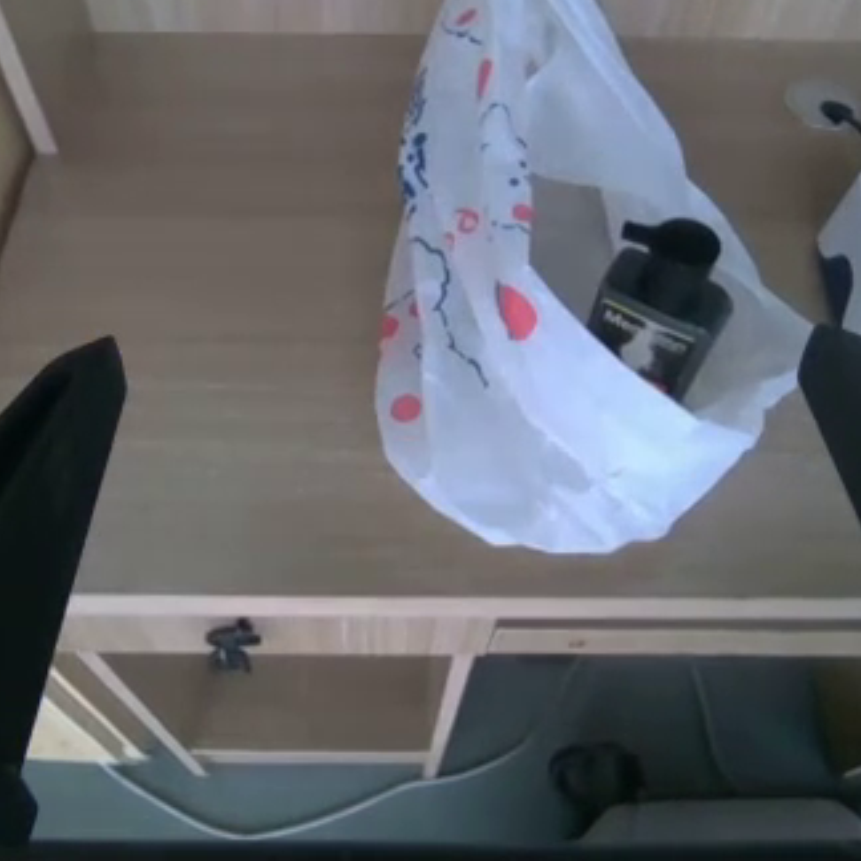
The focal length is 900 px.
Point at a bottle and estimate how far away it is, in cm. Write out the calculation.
Location: (663, 306)
Endpoints: (609, 271), (721, 327)
Size in pixels = sqrt((721 - 609)^2 + (327 - 271)^2) = 125 px
Physical size: about 6.1 cm
Distance from the camera = focal length * physical size / size in pixels = 900 * 6.1 / 125 = 43.9 cm
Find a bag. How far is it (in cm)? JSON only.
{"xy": [551, 453], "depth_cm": 43.2}
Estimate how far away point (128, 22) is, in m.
0.717
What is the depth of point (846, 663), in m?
1.073
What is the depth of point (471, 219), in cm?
44.4
